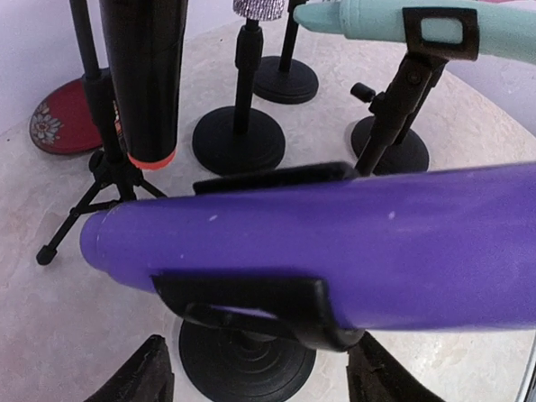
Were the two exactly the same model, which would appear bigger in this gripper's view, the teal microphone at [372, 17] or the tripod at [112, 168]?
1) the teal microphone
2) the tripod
1) the teal microphone
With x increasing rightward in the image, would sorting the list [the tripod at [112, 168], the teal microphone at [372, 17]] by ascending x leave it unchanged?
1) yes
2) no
1) yes
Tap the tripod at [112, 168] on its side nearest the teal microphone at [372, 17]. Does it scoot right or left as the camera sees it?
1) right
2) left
2) left
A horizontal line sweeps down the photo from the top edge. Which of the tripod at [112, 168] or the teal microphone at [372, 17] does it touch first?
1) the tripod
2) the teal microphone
2) the teal microphone
